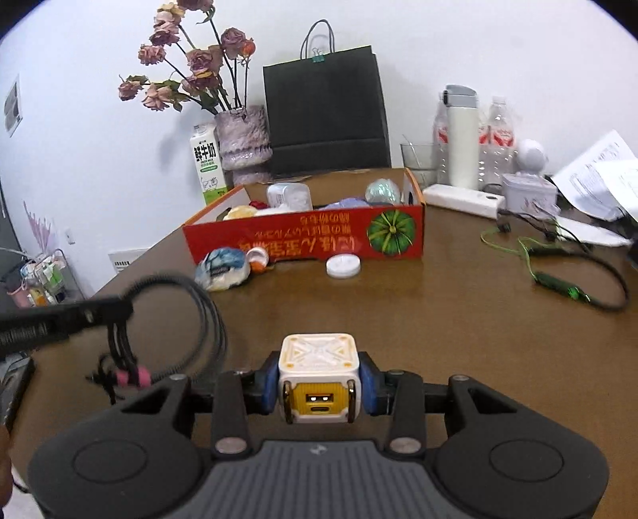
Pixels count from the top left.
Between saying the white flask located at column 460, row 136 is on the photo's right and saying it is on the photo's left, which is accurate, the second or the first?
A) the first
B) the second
A)
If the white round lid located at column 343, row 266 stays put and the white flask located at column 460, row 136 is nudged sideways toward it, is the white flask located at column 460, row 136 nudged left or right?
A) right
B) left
B)
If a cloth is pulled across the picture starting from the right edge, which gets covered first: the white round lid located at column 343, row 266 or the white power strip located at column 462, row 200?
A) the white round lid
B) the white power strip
B)
